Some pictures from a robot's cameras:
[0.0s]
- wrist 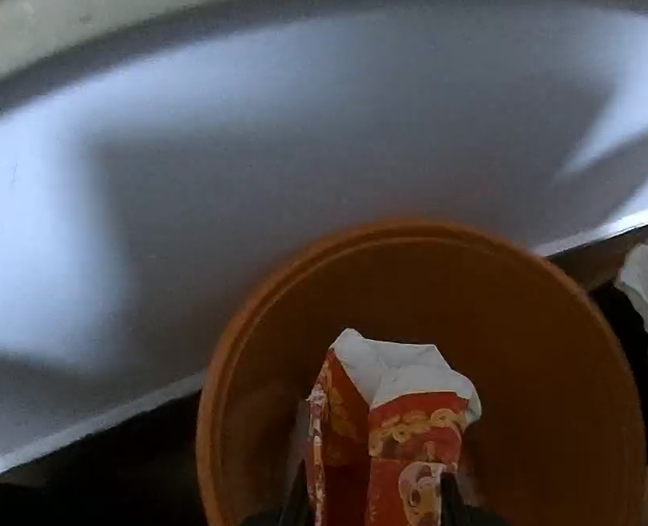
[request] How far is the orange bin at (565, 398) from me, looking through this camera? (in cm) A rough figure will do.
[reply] 28 cm
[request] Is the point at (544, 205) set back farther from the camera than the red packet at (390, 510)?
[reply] yes
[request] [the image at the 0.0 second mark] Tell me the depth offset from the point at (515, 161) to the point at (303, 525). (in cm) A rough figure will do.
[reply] -20 cm
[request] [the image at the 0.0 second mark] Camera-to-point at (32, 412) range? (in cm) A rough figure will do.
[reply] 30 cm
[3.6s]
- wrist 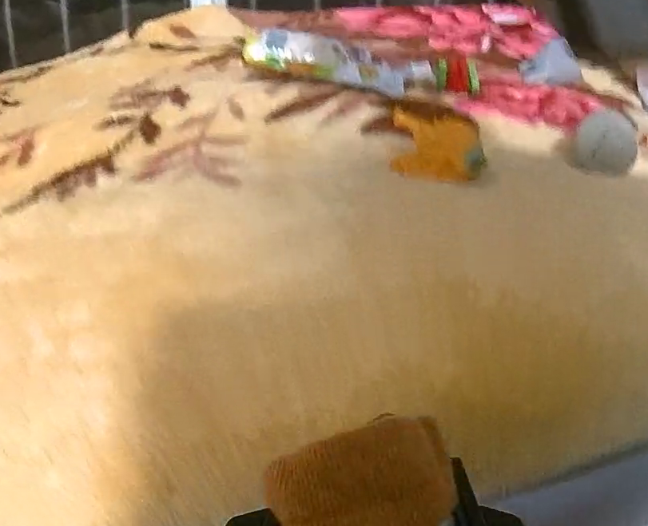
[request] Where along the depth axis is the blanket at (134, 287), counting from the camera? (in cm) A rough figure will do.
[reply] 17 cm
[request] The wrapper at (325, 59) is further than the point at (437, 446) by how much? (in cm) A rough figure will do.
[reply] 30 cm
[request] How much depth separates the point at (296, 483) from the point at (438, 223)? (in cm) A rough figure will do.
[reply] 11 cm
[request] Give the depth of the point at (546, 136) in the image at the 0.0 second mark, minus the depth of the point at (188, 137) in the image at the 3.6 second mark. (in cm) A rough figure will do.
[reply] -7 cm
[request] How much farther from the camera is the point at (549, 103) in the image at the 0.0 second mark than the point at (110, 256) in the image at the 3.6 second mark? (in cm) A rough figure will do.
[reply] 5 cm
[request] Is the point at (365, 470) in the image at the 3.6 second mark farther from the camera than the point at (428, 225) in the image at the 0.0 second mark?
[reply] no
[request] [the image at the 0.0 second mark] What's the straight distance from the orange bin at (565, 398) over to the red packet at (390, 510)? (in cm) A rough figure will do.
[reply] 25 cm
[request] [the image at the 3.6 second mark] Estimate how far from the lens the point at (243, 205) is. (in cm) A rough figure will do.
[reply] 22 cm
